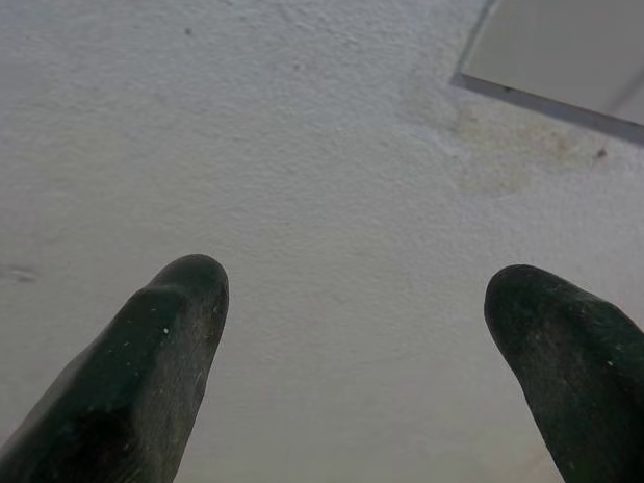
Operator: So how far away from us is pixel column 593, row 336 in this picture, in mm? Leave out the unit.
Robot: 67
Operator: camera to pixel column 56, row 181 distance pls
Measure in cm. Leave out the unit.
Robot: 19.9
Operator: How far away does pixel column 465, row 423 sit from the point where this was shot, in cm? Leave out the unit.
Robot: 36.7
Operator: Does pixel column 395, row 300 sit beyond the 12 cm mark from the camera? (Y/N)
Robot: Y
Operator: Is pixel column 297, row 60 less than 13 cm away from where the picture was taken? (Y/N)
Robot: N
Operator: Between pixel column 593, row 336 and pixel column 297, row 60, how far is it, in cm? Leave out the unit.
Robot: 14.5
